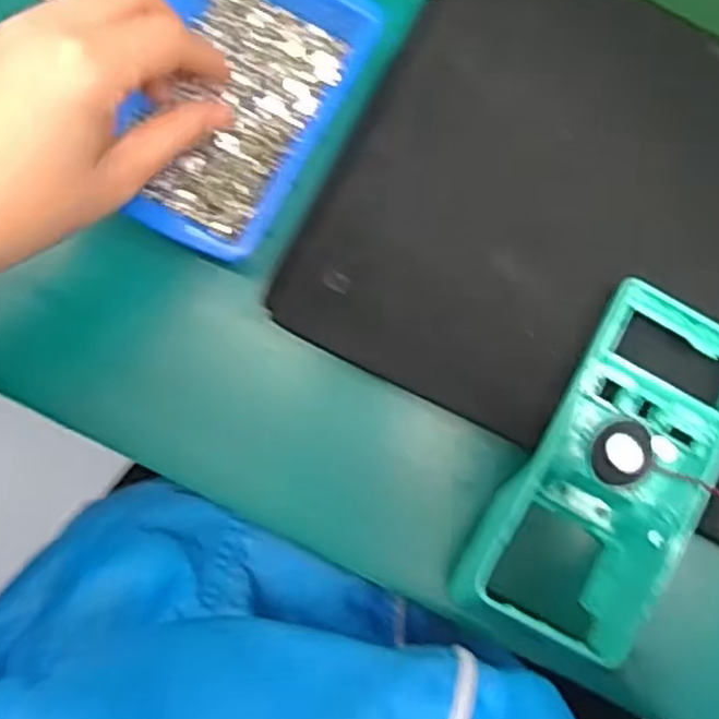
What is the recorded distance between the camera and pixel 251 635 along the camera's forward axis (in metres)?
0.342

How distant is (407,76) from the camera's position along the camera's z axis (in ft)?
1.295

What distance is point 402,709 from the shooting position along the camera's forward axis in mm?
290

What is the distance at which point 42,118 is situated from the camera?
279mm

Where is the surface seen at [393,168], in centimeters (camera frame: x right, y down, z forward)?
(1.8, -9.8, 38.1)

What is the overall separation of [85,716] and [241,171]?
0.814 feet

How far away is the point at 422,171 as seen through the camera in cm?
37.9

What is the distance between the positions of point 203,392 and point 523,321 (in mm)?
218

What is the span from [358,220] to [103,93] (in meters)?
0.141

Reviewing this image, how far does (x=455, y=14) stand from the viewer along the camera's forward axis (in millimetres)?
391

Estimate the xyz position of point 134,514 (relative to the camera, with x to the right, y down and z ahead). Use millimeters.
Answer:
(-120, 82, 448)

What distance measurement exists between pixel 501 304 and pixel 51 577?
10.68 inches

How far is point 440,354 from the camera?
1.287ft

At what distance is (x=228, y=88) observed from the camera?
404 mm

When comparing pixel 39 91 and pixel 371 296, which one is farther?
pixel 371 296

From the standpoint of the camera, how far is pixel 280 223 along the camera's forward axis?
1.347 ft

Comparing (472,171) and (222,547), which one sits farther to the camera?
(222,547)

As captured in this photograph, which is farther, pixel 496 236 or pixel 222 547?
pixel 222 547

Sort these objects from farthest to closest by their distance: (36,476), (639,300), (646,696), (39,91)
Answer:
(36,476) → (646,696) → (639,300) → (39,91)

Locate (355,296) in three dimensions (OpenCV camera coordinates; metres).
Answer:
(-0.001, -0.034, 0.391)

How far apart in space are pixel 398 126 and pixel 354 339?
11.2cm

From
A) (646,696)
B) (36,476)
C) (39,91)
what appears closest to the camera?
(39,91)

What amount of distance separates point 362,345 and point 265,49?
16.6cm
